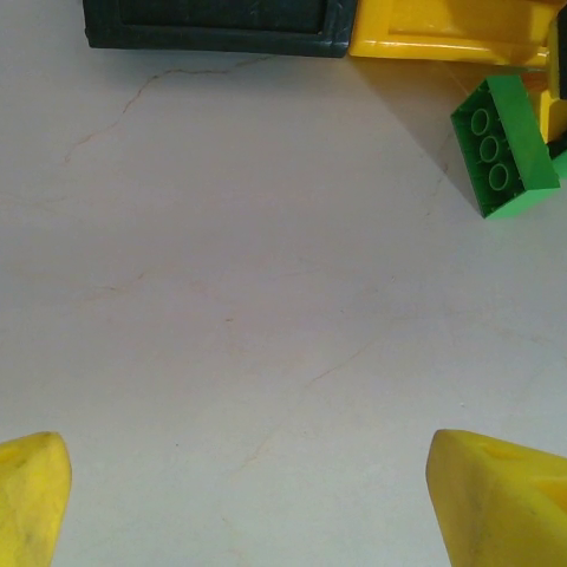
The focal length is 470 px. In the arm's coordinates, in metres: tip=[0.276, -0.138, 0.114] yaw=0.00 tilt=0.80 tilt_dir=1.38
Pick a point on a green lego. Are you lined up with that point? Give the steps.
Green lego: at (503, 144)
Where the gripper would land if lowered vertically: (201, 448)
Error right in the image ~ 0.144 m
Error up in the image ~ 0.139 m
Image right, in the arm's axes = (cos(yaw), sin(yaw)) = (cos(0.00), sin(0.00)) = (1.000, 0.000)
Image up, in the arm's axes = (-sin(yaw), cos(yaw)) = (0.000, 1.000)
Move = error right * image right + error up * image up = 0.144 * (1.000, 0.000) + 0.139 * (0.000, 1.000) = (0.144, 0.139) m
Goal = tip + move = (0.276, -0.138) + (0.144, 0.139) = (0.420, 0.001) m
Distance to move = sqrt(0.144**2 + 0.139**2) = 0.200 m
Lined up (within 0.02 m)? 0.200 >= 0.02, so no
